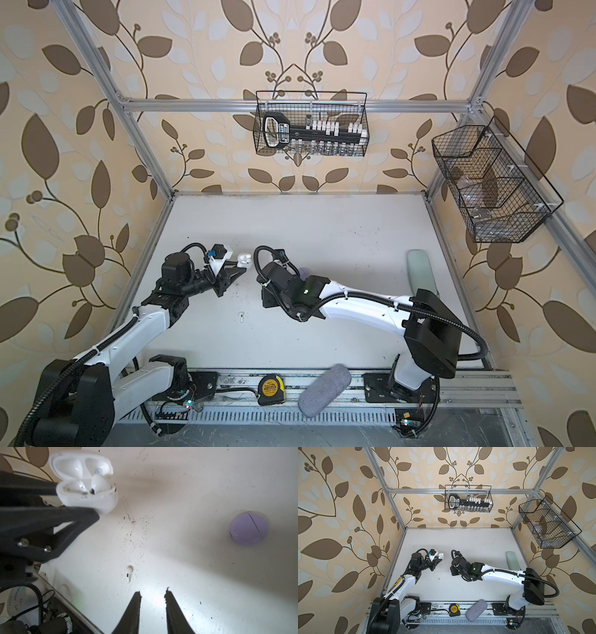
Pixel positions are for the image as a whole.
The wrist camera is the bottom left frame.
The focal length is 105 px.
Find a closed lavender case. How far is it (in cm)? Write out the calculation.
Position in the image: (248, 527)
Endpoints: (245, 512), (254, 543)
Span in pixels = sqrt((254 - 245)^2 + (543 - 512)^2) = 32 px
True span: about 5.0 cm
Distance from the camera = focal length * true span / span in pixels = 105 * 5.0 / 32 = 16.4 cm
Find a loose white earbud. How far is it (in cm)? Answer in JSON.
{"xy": [128, 574], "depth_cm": 23.9}
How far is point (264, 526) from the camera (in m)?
0.160
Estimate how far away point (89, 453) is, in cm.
8.7
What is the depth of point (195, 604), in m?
0.193
